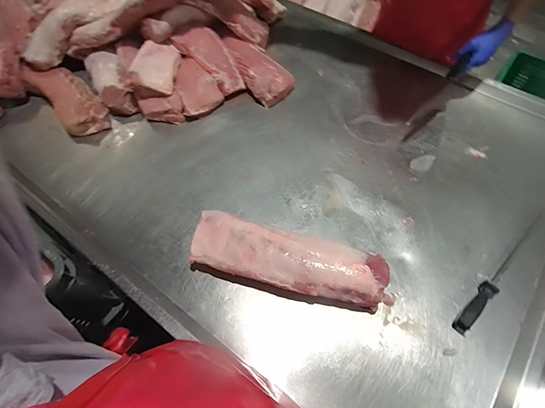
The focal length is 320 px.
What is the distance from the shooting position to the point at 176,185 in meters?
0.88

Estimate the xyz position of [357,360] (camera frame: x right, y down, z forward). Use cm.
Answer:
(17.5, 31.9, 64.6)

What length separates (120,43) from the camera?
1.08 meters

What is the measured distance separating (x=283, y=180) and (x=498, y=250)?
0.55 m

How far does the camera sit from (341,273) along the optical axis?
65.5cm

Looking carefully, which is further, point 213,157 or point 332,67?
point 332,67

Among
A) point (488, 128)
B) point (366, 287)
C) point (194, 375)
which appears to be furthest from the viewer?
point (488, 128)

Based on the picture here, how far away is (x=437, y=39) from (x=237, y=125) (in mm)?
664

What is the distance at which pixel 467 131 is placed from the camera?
3.049ft

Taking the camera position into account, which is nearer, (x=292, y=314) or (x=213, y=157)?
(x=292, y=314)

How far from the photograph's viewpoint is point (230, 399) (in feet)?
1.06

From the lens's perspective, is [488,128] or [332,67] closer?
[488,128]

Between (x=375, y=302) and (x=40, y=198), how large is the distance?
2.775 feet

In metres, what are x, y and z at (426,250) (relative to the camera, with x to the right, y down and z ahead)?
(0.366, 0.111, 0.746)

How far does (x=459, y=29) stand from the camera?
0.93 metres

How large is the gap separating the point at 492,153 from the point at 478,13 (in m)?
0.41

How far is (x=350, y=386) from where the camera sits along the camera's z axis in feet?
2.05

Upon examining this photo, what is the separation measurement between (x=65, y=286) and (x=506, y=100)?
1.25m

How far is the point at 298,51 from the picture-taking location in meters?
1.15

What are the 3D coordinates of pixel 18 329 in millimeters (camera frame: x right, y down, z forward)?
(-219, 109, 288)

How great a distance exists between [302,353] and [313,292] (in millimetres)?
131

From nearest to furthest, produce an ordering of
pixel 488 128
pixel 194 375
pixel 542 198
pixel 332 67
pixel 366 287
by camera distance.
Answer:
pixel 194 375 → pixel 366 287 → pixel 542 198 → pixel 488 128 → pixel 332 67

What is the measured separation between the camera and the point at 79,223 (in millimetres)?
810
